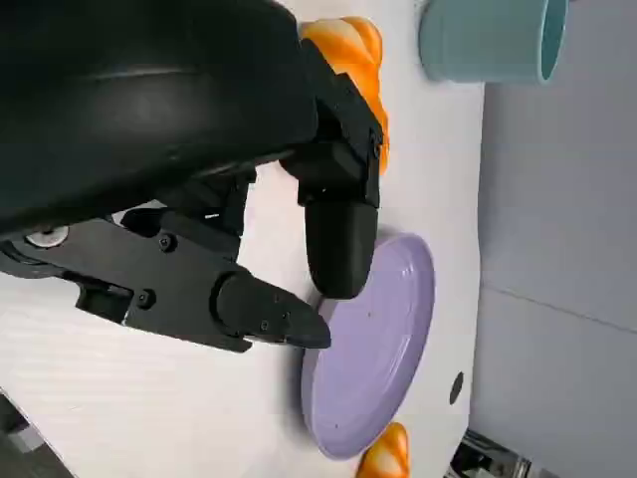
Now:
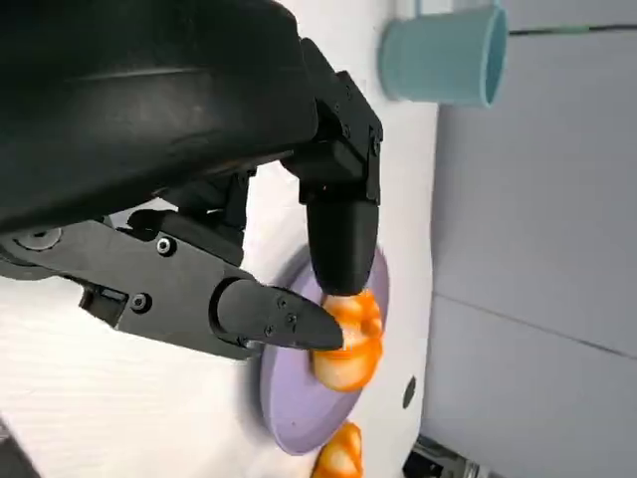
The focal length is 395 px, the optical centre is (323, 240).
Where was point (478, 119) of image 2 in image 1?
[529, 98]
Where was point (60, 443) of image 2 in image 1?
[100, 457]
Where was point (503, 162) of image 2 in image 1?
[558, 144]
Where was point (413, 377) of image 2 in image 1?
[460, 373]
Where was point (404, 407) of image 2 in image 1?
[451, 403]
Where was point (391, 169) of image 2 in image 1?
[434, 157]
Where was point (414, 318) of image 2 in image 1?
[461, 312]
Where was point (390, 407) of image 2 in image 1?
[437, 404]
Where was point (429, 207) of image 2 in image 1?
[475, 195]
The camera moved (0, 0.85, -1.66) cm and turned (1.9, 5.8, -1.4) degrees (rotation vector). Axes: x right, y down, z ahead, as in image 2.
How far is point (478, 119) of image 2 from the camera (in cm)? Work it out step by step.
Same point in image 1: (529, 98)
Lens distortion: small
With the camera's turn undone = (529, 98) rotated by (-1.9, -5.8, 1.4) degrees = (482, 123)
Disparity in x = 482 - 478 = 4 px, too small to triangulate
Depth by eye ~ 48.7 cm
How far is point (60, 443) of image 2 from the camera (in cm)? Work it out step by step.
Same point in image 1: (100, 457)
Lens distortion: small
With the camera's turn undone = (100, 457) rotated by (-1.9, -5.8, 1.4) degrees = (33, 483)
Disparity in y = 483 - 443 = 40 px
Pixels from centre = 483 - 240 = 243 px
Depth = (focal length * move down - pixels from centre * move ahead) / disparity = (395 * 0.85 - 243 * (-1.66)) / 40 = (335.75 - (-403.38)) / 40 = 739.13 / 40 = 18.5 cm
